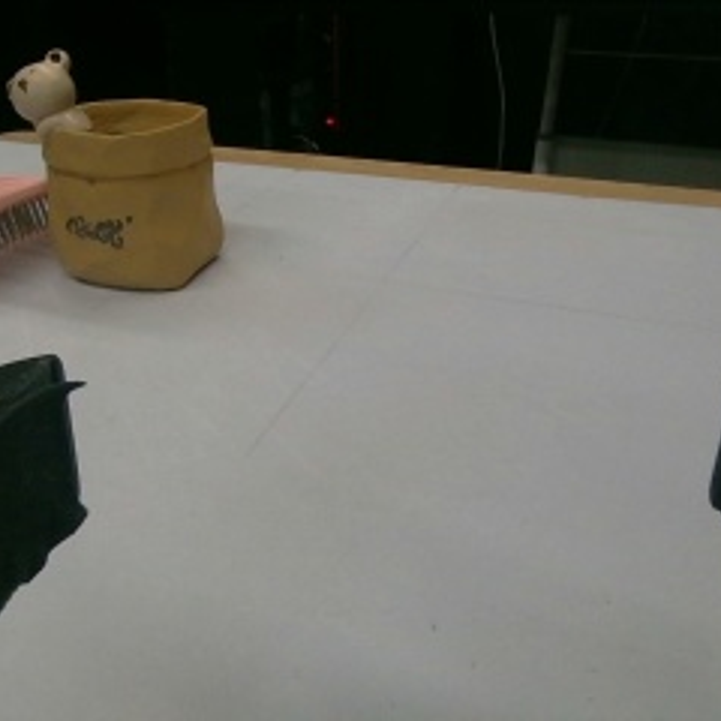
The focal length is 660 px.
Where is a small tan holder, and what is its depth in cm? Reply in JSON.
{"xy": [133, 214], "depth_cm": 29.6}
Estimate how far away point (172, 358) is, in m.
0.269
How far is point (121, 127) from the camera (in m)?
0.334
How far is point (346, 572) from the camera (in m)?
0.178
